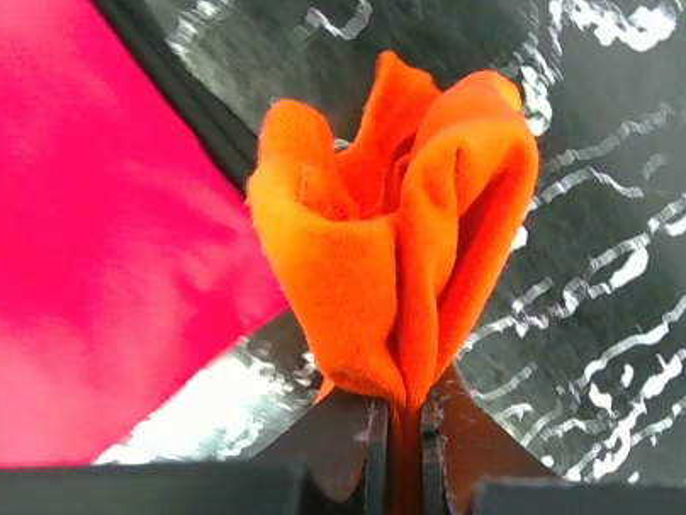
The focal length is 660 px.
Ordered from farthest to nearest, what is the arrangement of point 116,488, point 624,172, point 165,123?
1. point 624,172
2. point 165,123
3. point 116,488

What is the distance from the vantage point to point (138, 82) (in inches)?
11.23

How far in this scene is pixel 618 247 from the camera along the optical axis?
0.35 m

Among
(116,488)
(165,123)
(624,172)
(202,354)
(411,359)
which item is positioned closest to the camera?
(116,488)

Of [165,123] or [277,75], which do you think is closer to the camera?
[165,123]

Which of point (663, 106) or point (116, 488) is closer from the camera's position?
point (116, 488)

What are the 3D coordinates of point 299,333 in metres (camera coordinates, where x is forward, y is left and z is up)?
(0.341, 0.021, -0.039)

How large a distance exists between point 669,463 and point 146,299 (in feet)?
1.03

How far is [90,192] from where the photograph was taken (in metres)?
0.29

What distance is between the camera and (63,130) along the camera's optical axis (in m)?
0.28

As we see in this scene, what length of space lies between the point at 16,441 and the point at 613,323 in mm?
304

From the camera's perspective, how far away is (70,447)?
313 mm

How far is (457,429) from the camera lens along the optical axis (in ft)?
0.30

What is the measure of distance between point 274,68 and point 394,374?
242mm

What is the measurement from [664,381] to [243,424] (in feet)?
0.79

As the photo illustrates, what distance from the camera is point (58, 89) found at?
279 millimetres

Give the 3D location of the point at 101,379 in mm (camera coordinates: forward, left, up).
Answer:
(306, 107, -55)

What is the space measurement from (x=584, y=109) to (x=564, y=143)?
0.79 inches

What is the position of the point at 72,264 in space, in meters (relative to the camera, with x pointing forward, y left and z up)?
(0.291, 0.113, -0.003)

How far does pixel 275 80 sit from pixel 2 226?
132 millimetres

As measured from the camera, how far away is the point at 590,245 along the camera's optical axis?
347 millimetres

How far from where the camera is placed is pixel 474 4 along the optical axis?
0.32 m

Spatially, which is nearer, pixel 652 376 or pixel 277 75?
pixel 277 75
